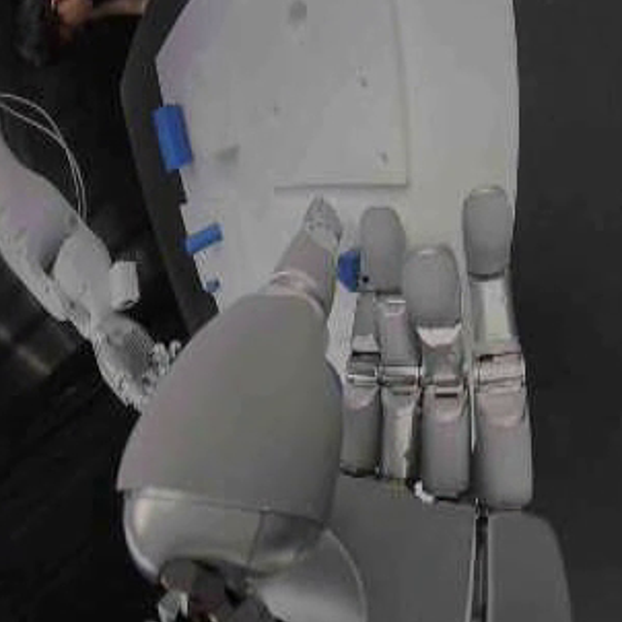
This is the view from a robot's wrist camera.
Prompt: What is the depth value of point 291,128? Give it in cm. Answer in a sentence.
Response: Along the camera's viewing axis, point 291,128 is 16.0 centimeters out.

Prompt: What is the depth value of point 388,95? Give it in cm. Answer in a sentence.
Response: Along the camera's viewing axis, point 388,95 is 10.7 centimeters out.

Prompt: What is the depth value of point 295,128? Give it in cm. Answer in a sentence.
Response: Along the camera's viewing axis, point 295,128 is 15.7 centimeters out.

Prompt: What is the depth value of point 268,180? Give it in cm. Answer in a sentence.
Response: Along the camera's viewing axis, point 268,180 is 20.2 centimeters out.

